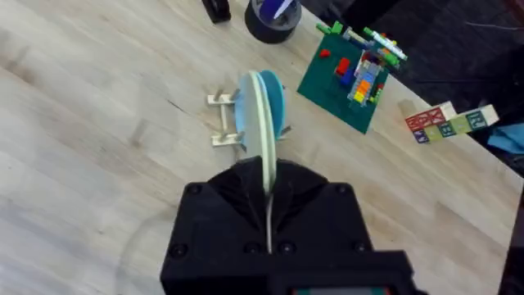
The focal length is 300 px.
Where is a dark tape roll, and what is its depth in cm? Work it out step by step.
Location: (272, 33)
Endpoints: (245, 21), (298, 22)
Size in the image = √((298 - 245)² + (22 - 21)²) = 53 px
Actual size ≈ 9.4 cm
Distance = focal length · actual size / size in the image = 300 · 9.4 / 53 = 53.2 cm
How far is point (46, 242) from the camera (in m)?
0.391
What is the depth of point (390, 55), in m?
0.509
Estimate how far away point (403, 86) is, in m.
0.638
